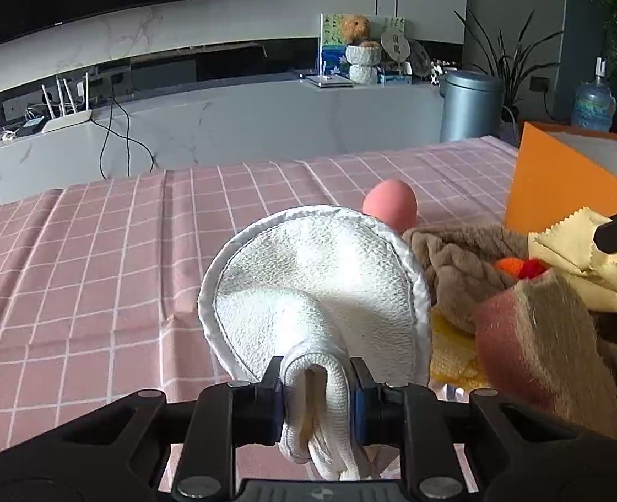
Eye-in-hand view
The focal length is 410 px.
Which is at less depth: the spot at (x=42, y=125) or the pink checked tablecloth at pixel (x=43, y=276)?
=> The pink checked tablecloth at pixel (x=43, y=276)
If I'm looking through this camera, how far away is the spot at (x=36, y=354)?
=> 261 millimeters
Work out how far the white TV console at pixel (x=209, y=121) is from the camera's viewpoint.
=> 1410 millimeters
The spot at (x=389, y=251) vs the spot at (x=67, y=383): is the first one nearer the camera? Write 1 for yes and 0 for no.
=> 1
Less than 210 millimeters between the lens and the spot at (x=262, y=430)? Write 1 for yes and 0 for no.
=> 1
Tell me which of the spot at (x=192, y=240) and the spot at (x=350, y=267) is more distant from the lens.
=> The spot at (x=192, y=240)
